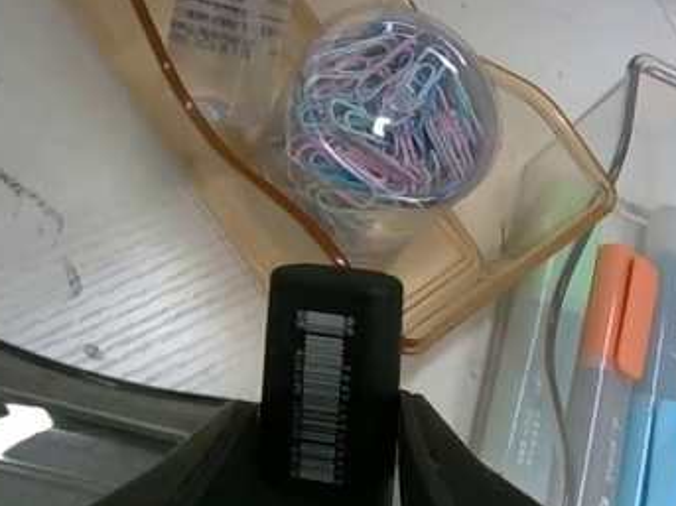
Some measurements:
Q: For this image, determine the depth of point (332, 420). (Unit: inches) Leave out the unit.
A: 5.2
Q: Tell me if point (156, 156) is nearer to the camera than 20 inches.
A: Yes.
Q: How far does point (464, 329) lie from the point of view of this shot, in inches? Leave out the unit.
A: 10.0
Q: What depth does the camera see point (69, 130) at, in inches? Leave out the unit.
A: 9.3
